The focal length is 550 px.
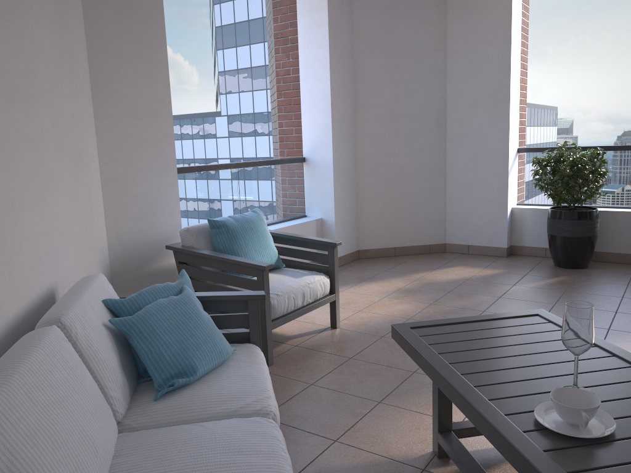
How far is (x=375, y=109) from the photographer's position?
559 centimetres

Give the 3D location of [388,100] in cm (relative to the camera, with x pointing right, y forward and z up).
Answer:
(75, 560, 139)

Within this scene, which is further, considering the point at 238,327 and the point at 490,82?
the point at 490,82

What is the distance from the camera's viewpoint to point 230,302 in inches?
95.7

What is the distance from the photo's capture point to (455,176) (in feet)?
19.0

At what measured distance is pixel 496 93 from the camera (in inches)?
213

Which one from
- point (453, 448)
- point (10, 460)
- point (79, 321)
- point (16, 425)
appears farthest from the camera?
point (453, 448)

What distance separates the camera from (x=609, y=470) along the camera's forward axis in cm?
128

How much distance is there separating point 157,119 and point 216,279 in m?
1.14

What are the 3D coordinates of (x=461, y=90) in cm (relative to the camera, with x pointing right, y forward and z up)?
(150, 561, 150)

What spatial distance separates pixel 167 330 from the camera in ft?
6.51

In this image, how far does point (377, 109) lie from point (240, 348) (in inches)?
151

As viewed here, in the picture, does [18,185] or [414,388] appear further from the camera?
[414,388]

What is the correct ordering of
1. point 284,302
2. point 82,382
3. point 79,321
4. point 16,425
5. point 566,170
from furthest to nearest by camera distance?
point 566,170 → point 284,302 → point 79,321 → point 82,382 → point 16,425

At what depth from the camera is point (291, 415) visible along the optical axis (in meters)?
2.55

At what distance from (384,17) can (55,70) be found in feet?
12.6

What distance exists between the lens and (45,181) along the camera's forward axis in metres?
2.17

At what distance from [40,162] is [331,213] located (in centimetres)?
349

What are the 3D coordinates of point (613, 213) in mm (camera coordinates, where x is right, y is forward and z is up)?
(2805, 5144, 218)

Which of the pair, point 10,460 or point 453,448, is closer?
point 10,460

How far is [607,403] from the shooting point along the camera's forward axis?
5.25 feet

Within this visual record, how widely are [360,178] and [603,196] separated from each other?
7.81ft

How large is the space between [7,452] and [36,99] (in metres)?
1.51
